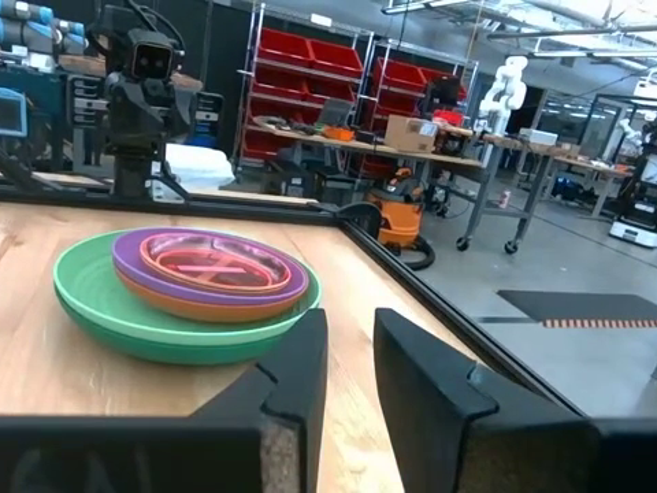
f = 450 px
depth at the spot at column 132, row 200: 67.8 cm
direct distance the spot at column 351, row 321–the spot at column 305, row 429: 44.1 cm
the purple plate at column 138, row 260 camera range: 40.8 cm
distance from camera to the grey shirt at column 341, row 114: No grey shirt in this image
